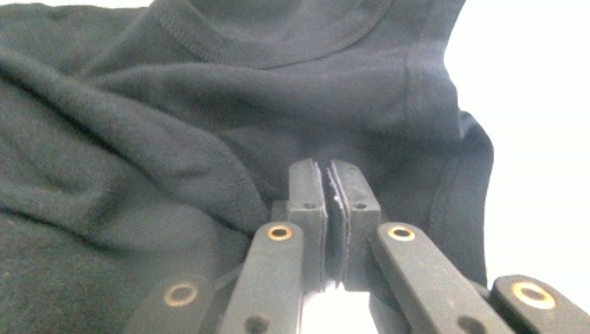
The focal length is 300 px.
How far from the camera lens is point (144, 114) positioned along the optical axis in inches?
5.53

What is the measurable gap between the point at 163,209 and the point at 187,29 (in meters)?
0.11

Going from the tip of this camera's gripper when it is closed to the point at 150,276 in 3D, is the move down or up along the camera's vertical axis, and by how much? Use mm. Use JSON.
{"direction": "down", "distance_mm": 31}

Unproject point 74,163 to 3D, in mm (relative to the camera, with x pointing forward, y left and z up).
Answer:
(128, 94, 1)

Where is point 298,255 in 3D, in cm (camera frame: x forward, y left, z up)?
(6.4, -0.1, -1.9)

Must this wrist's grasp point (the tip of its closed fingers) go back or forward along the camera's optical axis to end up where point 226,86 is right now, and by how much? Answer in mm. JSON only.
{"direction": "forward", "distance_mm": 25}

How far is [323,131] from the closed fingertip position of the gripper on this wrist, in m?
0.03

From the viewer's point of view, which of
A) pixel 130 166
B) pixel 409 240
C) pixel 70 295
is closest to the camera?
pixel 409 240

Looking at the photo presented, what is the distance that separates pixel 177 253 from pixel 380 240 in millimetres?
71

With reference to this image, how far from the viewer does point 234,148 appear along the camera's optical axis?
0.13 meters

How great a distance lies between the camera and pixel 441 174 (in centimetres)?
11.5

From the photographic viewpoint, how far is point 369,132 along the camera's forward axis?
12.6cm

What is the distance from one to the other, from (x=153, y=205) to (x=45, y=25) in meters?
0.15

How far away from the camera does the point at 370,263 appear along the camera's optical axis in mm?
76

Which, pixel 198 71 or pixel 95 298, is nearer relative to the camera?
pixel 95 298

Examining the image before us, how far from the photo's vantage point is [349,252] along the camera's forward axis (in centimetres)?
7.9

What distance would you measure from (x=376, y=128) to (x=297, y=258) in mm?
76

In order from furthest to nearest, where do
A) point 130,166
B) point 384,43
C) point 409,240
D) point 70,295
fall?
1. point 384,43
2. point 130,166
3. point 70,295
4. point 409,240

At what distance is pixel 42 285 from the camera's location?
94 millimetres

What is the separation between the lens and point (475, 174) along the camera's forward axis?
4.21 inches

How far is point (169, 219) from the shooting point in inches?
4.55

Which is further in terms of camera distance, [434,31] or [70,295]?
[434,31]

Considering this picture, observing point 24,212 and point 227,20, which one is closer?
point 24,212

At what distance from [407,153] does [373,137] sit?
15mm

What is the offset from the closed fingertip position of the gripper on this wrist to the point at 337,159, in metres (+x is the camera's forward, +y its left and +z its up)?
(0.018, -0.010, 0.010)

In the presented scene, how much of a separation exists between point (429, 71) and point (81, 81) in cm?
18.1

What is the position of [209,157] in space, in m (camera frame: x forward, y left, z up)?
(0.125, 0.035, 0.004)
